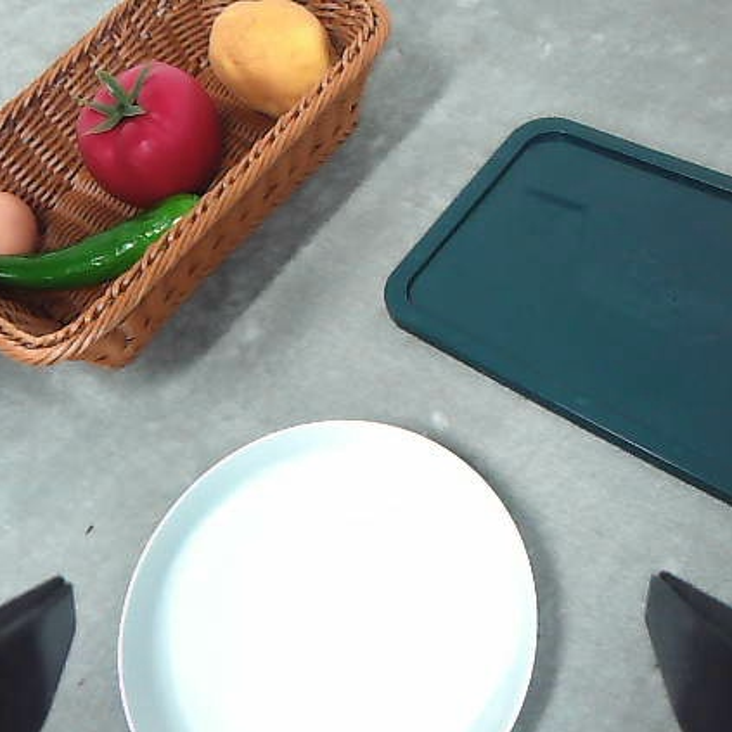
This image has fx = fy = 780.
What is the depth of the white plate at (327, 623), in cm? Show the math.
Actual size ~ 18.4 cm
Opposite edges: (120, 625), (537, 625)
Size in the image = 537 - 120 = 417 px
Distance = focal length * actual size / size in the image = 780 * 18.4 / 417 = 34.4 cm
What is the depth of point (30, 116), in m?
0.494
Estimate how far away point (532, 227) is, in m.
0.430
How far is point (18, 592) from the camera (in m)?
0.397
